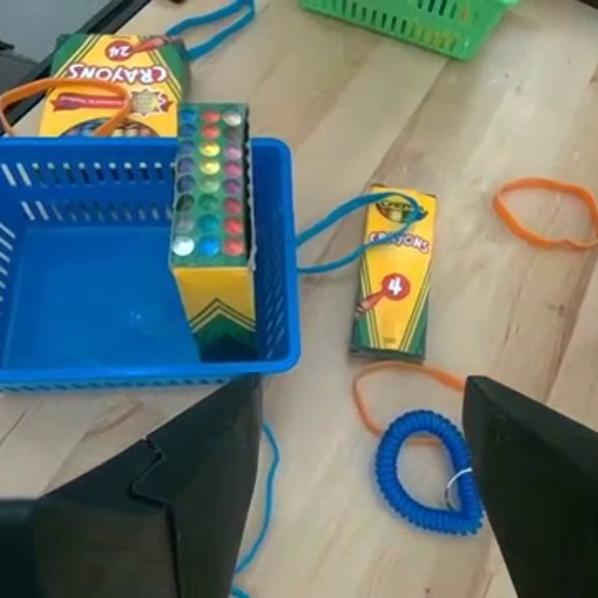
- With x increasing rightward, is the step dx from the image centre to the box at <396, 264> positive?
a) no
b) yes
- b)
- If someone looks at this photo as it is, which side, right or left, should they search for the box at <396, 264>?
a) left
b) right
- b)
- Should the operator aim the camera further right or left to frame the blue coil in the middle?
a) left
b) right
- b)
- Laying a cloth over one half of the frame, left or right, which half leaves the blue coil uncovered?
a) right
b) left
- b)
